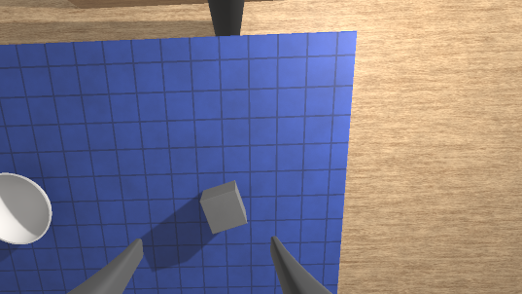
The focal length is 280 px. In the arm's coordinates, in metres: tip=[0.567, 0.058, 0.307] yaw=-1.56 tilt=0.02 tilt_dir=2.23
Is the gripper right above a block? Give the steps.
Block: pixel (224, 207)
Where the gripper would land: (223, 145)
Gap right in the picture ≈ 0.001 m
Gap up in the picture ≈ -0.089 m
Picture right, in the arm's axes = (cos(yaw), sin(yaw)) = (cos(-1.56), sin(-1.56)) = (0.011, -1.000)
Picture up, in the arm's axes = (-sin(yaw), cos(yaw)) = (1.000, 0.011)
Move = gap right * picture right + gap up * picture up = 0.001 * (0.011, -1.000) + (-0.089) * (1.000, 0.011) = (-0.089, -0.002) m
Goal = tip + move = (0.567, 0.058) + (-0.089, -0.002) = (0.478, 0.056) m
Length of the move = sqrt((-0.089)^2 + (-0.002)^2) = 0.089 m
Lined up (within 0.02 m)? 0.089 >= 0.02, so no
